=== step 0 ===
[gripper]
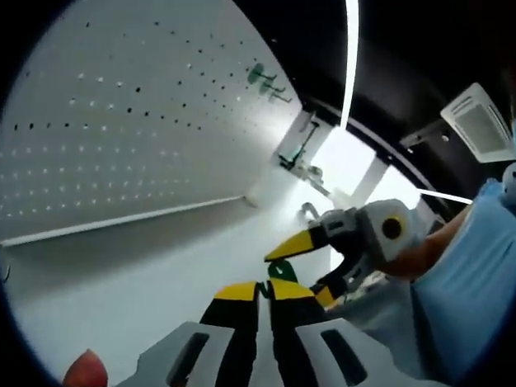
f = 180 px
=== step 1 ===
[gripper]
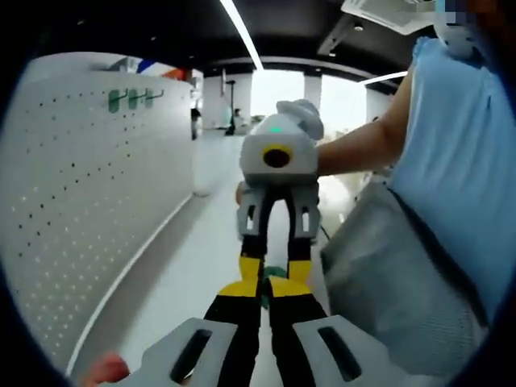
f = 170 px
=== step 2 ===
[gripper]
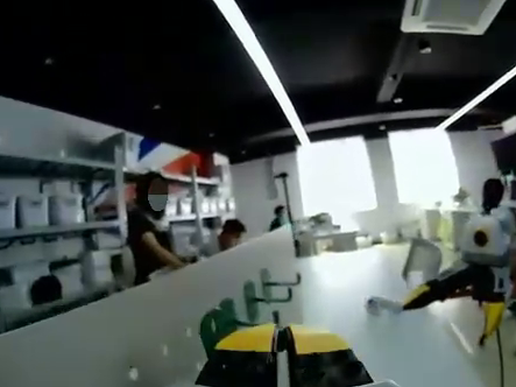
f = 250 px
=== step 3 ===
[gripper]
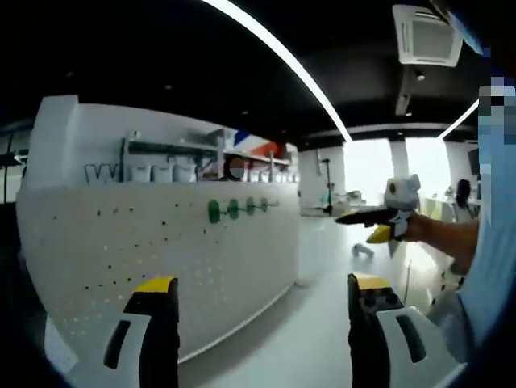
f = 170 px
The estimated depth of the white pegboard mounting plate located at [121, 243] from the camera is 17.5 cm.
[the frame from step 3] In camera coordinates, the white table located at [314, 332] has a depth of 31.3 cm.
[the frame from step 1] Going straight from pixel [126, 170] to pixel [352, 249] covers 44.1 cm.
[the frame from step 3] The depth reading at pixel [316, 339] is 28.9 cm.
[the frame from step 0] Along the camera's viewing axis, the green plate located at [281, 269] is 14.3 cm out.
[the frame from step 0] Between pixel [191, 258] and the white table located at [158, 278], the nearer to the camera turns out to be the white table located at [158, 278].
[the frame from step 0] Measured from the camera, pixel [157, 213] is 29.6 cm away.
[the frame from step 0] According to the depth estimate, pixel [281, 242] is 47.5 cm from the camera.
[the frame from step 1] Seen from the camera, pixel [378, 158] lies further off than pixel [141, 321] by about 8.5 cm.
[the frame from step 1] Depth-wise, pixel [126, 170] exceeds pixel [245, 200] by 7.3 cm.
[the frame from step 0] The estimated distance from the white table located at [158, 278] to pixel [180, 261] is 5.3 cm.
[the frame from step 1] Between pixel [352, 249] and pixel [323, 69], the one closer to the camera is pixel [352, 249].
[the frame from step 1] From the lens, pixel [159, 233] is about 36.6 cm away.
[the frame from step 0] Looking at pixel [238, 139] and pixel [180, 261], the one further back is pixel [238, 139].
